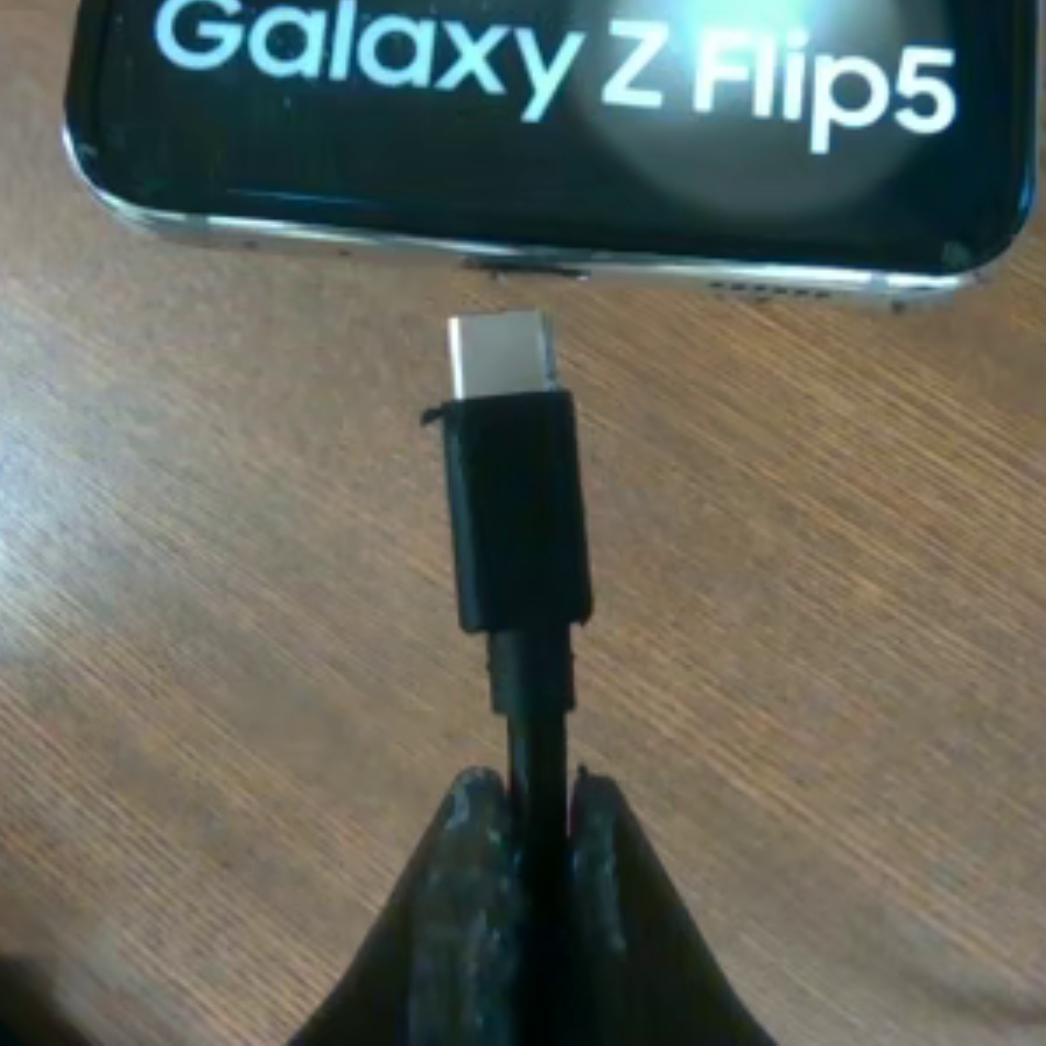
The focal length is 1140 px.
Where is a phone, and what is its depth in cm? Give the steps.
Pixel: (519, 29)
Edge pixels: (75, 45), (1037, 45)
Span in pixels = 1037 - 75 = 962 px
True span ≈ 7.1 cm
Depth = focal length · true span / span in pixels = 1140 · 7.1 / 962 = 8.4 cm
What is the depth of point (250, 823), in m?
0.288
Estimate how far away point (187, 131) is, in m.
0.083
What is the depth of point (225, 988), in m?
0.280
